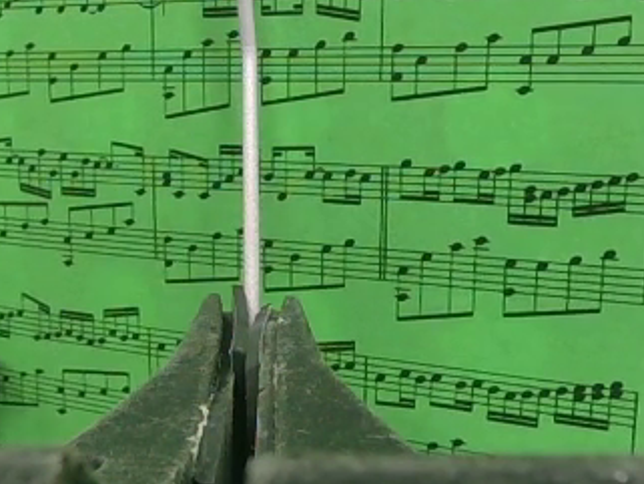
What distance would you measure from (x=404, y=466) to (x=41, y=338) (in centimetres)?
17.5

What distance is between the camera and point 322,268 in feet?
0.529

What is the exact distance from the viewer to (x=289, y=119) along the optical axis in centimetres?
15.8

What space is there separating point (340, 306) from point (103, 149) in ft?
0.214

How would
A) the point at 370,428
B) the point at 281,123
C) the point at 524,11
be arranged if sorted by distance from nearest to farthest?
the point at 370,428
the point at 524,11
the point at 281,123

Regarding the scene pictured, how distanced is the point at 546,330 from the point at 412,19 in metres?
0.063

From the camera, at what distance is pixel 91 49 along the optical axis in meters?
0.173

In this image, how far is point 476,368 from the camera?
0.499 feet

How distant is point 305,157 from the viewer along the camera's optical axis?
0.159 m

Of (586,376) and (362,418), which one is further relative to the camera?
(586,376)

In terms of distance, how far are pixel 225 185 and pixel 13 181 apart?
0.194 feet

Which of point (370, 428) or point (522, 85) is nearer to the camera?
point (370, 428)

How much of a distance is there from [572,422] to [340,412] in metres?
0.073

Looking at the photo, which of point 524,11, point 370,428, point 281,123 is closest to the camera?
point 370,428

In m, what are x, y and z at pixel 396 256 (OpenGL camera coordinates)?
(0.014, -0.003, -0.155)

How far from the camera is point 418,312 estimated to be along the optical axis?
0.508 ft

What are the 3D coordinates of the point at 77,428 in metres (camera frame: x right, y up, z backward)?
(-0.060, -0.046, -0.192)

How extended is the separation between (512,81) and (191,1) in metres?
0.068

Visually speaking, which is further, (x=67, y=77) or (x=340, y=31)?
(x=67, y=77)

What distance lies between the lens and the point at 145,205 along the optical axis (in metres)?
0.175

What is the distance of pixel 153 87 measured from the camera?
0.553 ft

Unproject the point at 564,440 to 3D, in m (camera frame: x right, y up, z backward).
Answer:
(0.045, -0.036, -0.147)

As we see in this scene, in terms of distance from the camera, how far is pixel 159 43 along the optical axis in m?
0.166
